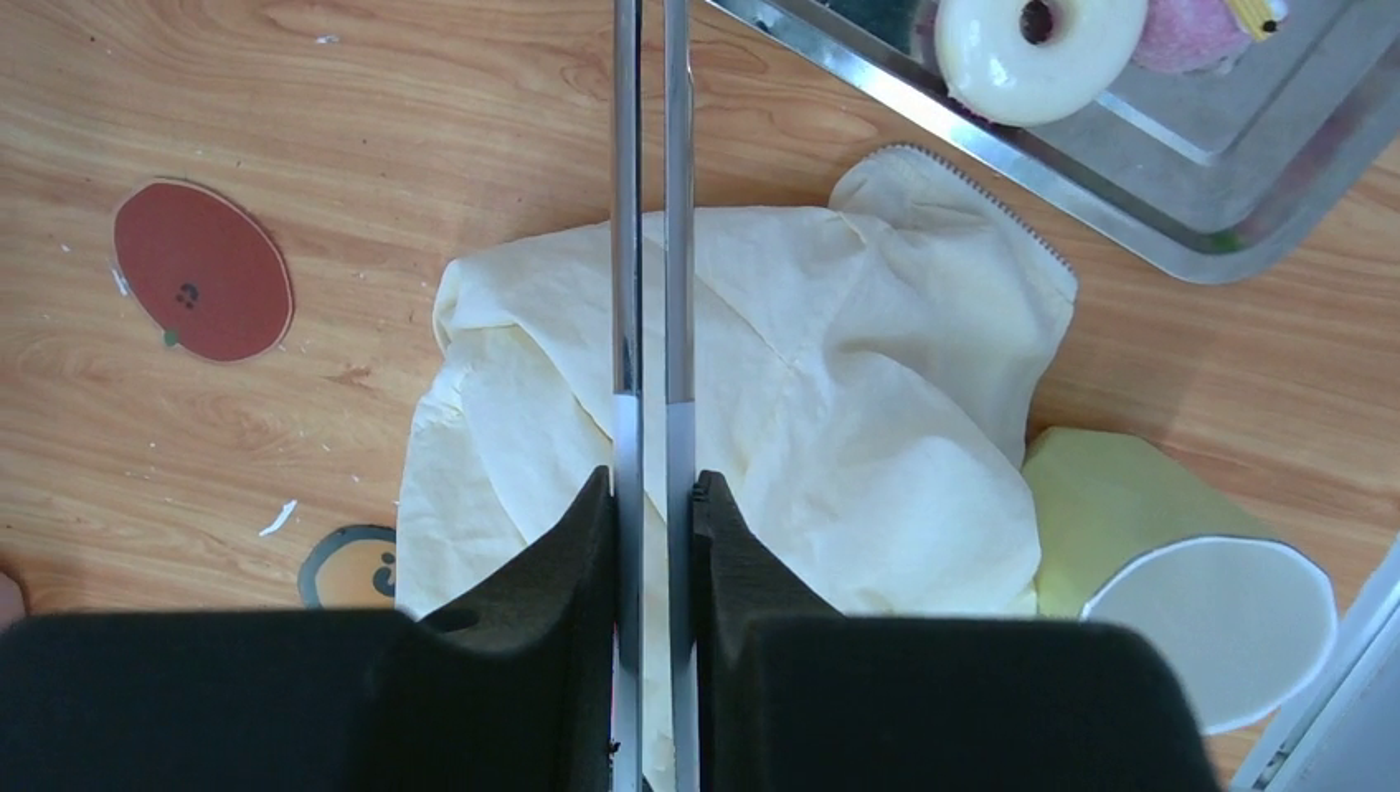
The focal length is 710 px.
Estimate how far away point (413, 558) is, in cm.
26.3
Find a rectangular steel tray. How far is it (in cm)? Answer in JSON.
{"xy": [1202, 164], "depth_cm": 28.3}
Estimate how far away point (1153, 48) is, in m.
0.260
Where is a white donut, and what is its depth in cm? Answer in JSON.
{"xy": [1022, 83], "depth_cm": 25.0}
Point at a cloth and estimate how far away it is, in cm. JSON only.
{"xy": [887, 301], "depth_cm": 25.4}
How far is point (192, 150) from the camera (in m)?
0.311
